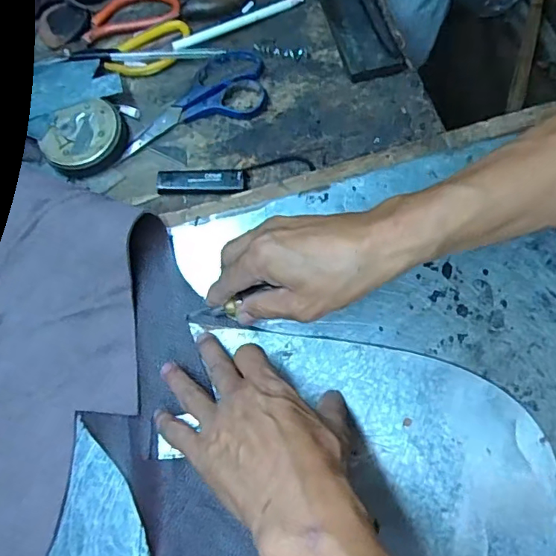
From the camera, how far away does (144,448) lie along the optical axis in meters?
0.391

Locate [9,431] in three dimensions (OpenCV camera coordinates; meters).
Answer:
(-0.208, 0.119, 0.401)

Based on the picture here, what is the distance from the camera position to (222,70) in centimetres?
51.1

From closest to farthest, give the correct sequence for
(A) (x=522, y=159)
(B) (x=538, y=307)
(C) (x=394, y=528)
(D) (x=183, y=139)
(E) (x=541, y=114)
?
(A) (x=522, y=159) < (C) (x=394, y=528) < (B) (x=538, y=307) < (E) (x=541, y=114) < (D) (x=183, y=139)

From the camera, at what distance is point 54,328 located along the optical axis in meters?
0.418

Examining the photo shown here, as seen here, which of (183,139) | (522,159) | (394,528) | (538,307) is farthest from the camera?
(183,139)

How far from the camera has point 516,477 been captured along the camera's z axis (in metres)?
0.373

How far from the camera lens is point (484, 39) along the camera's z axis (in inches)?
57.63

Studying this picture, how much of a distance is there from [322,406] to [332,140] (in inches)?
9.96

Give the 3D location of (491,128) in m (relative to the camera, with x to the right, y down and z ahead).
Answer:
(0.181, -0.126, 0.438)

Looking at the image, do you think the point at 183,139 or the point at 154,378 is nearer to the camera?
the point at 154,378

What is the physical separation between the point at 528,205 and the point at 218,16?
0.374m

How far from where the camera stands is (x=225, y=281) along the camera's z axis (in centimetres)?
37.1

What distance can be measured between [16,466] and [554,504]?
1.299 feet

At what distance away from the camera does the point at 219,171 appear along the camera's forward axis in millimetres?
476

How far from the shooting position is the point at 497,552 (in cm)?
35.8

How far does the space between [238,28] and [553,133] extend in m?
0.334

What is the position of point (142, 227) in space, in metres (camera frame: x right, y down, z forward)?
(-0.108, -0.040, 0.412)

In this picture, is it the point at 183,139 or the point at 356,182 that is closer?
the point at 356,182

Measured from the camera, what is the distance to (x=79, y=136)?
471mm

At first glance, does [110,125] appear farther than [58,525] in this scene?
Yes

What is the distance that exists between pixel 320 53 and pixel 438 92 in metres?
1.097
